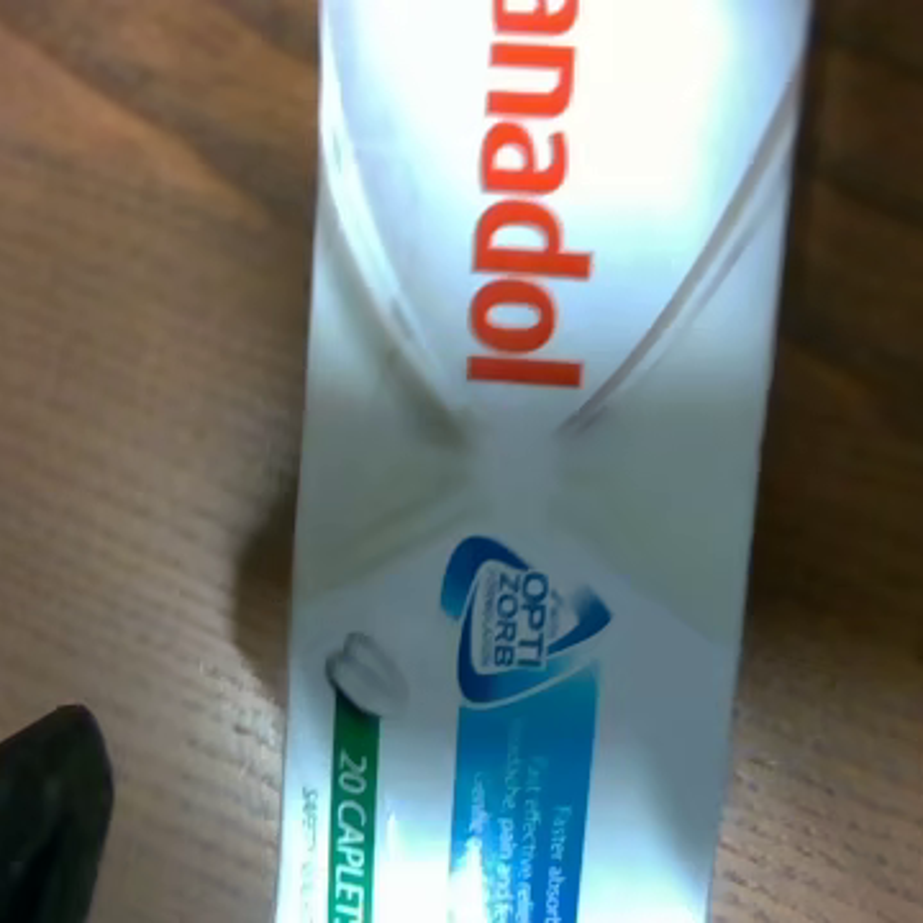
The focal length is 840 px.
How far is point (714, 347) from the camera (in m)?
0.079
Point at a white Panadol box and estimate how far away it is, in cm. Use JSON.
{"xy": [555, 132], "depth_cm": 7.8}
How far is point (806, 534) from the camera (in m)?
0.106
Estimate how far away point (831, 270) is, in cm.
10.2
